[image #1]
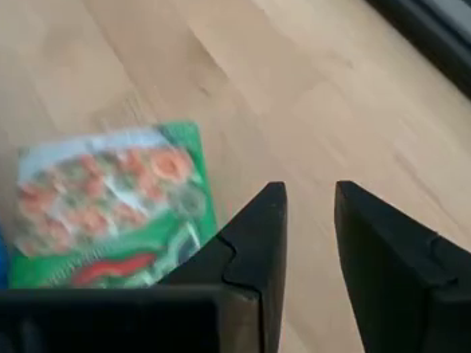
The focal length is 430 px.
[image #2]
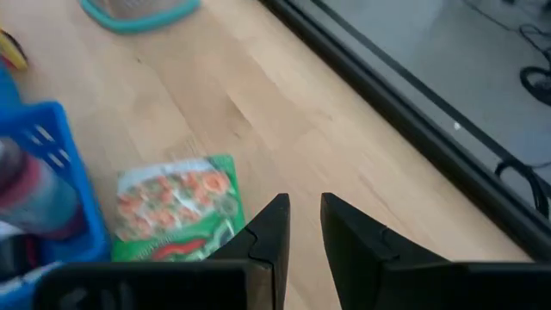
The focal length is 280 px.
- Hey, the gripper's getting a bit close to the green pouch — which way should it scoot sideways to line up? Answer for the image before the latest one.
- Left.
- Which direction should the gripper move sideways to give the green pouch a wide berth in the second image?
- Right.
